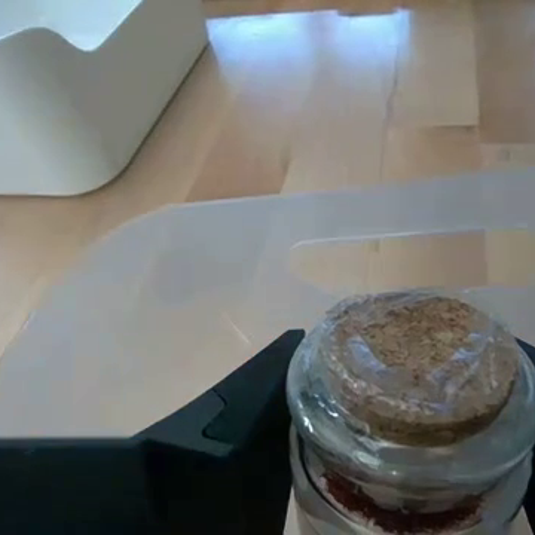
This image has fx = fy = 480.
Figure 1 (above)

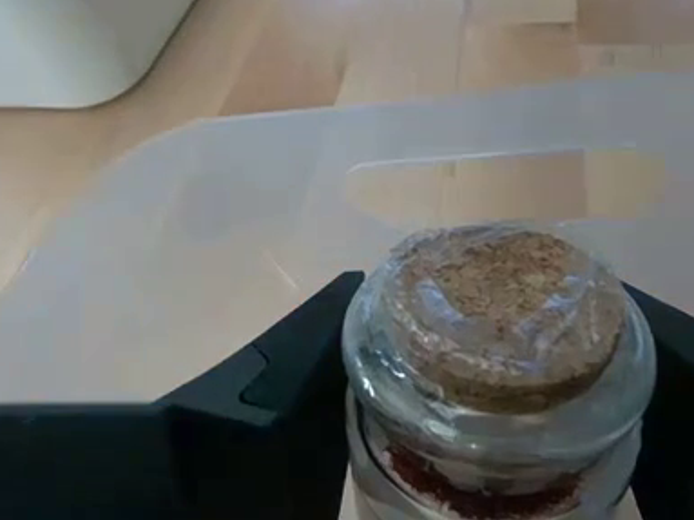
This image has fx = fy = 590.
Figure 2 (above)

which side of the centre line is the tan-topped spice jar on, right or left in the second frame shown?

Right.

